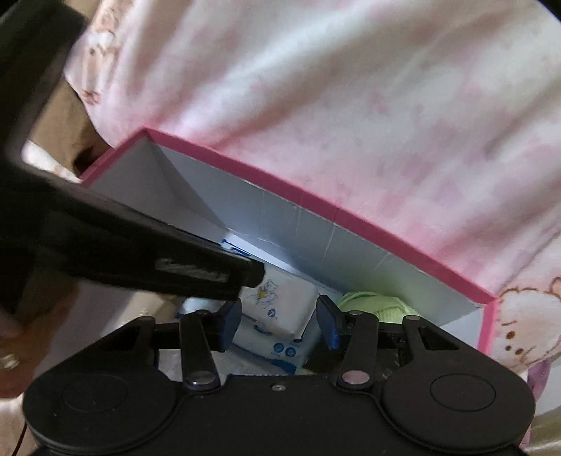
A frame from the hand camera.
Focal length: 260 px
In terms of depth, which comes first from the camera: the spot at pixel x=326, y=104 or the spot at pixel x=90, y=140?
spot at pixel x=326, y=104
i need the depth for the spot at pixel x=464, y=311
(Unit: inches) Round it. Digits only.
5
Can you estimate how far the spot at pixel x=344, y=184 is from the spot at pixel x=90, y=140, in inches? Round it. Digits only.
12
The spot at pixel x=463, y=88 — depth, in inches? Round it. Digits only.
4
